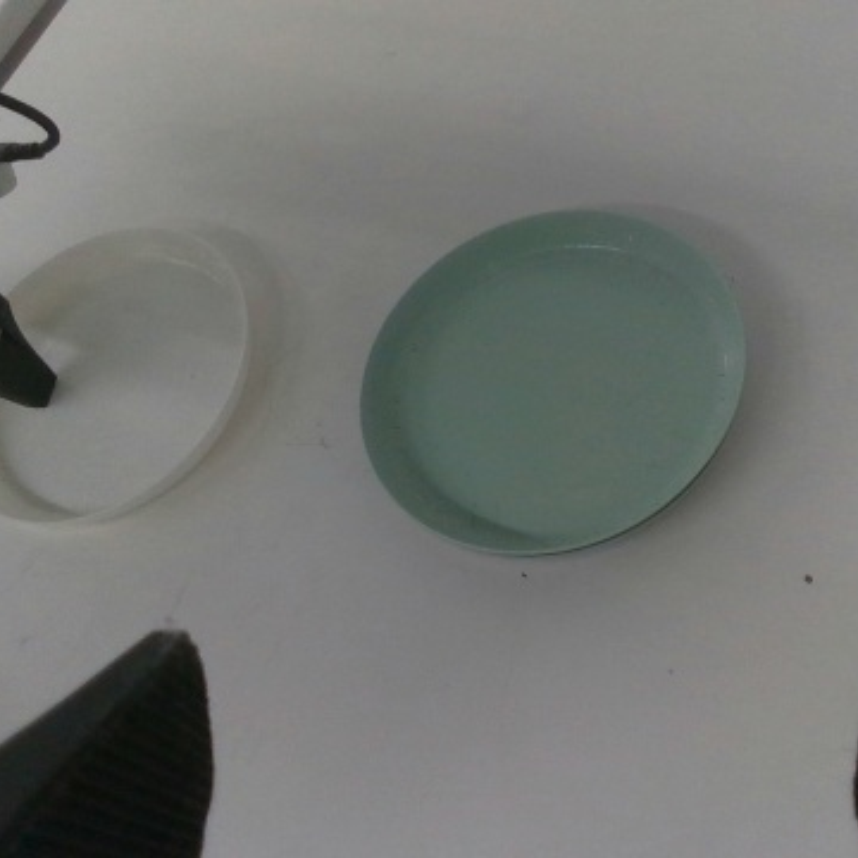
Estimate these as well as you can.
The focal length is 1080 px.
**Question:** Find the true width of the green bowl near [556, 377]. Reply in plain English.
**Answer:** 7.3 inches or so.

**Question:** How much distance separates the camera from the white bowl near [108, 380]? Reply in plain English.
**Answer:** Its depth is about 24.3 inches.

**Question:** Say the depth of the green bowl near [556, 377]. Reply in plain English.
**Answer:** Looks like 20.7 inches.

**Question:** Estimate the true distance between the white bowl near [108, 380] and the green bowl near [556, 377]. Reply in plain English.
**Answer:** 10.4 inches

